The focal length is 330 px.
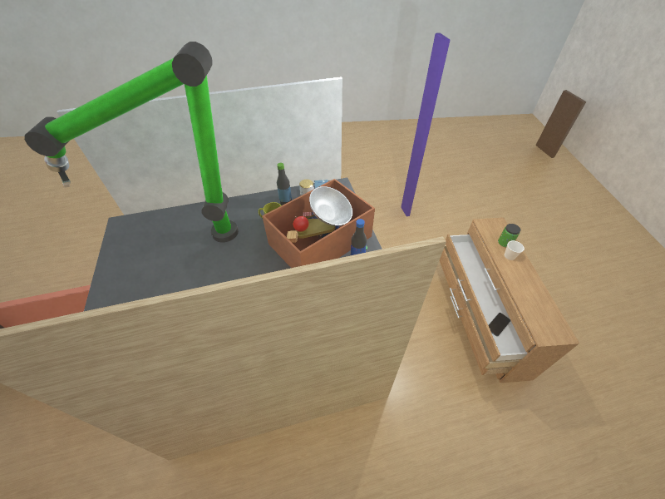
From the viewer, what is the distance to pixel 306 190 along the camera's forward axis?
60.29 inches

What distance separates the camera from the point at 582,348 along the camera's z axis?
209.3 cm

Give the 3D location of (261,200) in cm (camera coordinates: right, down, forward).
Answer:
(-35.5, -24.3, 164.7)

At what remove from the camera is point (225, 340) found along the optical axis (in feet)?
3.231

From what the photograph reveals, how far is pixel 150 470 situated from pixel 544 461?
201.8 centimetres

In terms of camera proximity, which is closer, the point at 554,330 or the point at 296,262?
the point at 296,262

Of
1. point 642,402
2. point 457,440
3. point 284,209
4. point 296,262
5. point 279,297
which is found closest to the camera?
point 279,297

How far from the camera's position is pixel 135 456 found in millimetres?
1726

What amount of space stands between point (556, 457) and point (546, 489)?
17.1 centimetres

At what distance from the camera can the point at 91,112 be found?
1006 millimetres

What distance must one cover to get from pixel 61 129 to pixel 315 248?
0.893m

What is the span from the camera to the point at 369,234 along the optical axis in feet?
4.777

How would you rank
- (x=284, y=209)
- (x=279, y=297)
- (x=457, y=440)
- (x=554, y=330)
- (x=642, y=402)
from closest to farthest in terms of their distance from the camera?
(x=279, y=297) < (x=284, y=209) < (x=554, y=330) < (x=457, y=440) < (x=642, y=402)

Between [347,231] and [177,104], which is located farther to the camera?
[177,104]

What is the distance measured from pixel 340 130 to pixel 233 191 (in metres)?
0.679

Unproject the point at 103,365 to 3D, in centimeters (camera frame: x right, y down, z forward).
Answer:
(-63.6, 32.2, 91.5)

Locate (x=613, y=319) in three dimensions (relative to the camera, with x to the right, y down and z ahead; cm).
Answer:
(189.7, 47.5, 222.7)

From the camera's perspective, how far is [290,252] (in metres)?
1.272

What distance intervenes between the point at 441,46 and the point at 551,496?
243.5 cm

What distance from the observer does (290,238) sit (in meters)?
1.312

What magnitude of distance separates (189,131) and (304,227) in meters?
0.745

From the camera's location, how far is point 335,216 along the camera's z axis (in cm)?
138.9
